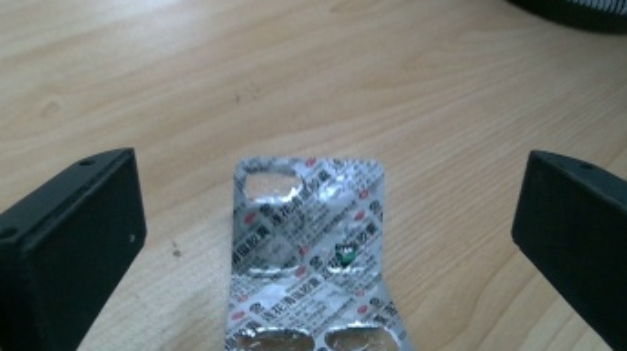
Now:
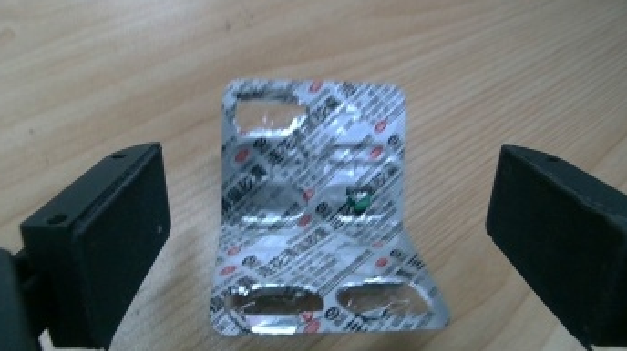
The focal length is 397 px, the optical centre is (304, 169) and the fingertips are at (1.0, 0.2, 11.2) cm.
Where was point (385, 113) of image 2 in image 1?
[367, 183]
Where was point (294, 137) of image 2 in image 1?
[292, 203]
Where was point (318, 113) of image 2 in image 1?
[312, 184]
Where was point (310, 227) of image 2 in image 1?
[305, 277]
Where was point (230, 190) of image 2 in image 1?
[240, 246]
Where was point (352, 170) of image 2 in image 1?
[340, 229]
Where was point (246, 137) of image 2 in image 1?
[254, 203]
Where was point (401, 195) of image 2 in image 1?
[381, 250]
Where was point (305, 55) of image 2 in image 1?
[303, 124]
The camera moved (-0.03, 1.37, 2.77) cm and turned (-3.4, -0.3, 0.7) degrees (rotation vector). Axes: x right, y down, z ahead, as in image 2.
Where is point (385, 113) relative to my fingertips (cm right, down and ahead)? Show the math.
In image 1: (367, 183)
Lens distortion: small
Corrected for the turn = (367, 183) rotated by (3.4, 0.3, -0.7) degrees = (369, 159)
Shift in y = 159 - 113 = 46 px
Pixels from centre = 159 - 169 = -10 px
Depth = (focal length * move down - pixels from centre * move ahead) / shift = (397 * 1.37 - (-10) * 2.77) / 46 = (543.89 - (-27.7)) / 46 = 571.59 / 46 = 12.4 cm
Right of the camera = (x - centre x) * depth / focal length = (385 - 304) * 12.4 / 397 = 2.5 cm
Down from the camera = (y - centre y) * depth / focal length = (113 - 169) * 12.4 / 397 = -1.7 cm
From the fingertips = (right, down, depth) - fingertips = (2.5, -1.7, 12.4) - (1.0, 0.2, 11.2) = (1.5, -1.9, 1.2) cm
Between the fingers? no
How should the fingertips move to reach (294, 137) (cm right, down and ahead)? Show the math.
In image 1: (292, 203)
Lens distortion: small
Corrected for the turn = (292, 203) rotated by (3.4, 0.3, -0.7) degrees = (294, 179)
Shift in y = 179 - 137 = 42 px
Pixels from centre = 179 - 169 = 10 px
Depth = (focal length * move down - pixels from centre * move ahead) / shift = (397 * 1.37 - 10 * 2.77) / 42 = (543.89 - 27.7) / 42 = 516.19 / 42 = 12.3 cm
Right of the camera = (x - centre x) * depth / focal length = (294 - 304) * 12.3 / 397 = -0.3 cm
Down from the camera = (y - centre y) * depth / focal length = (137 - 169) * 12.3 / 397 = -1.0 cm
From the fingertips = (right, down, depth) - fingertips = (-0.3, -1.0, 12.3) - (1.0, 0.2, 11.2) = (-1.3, -1.2, 1.1) cm
Between the fingers? maybe
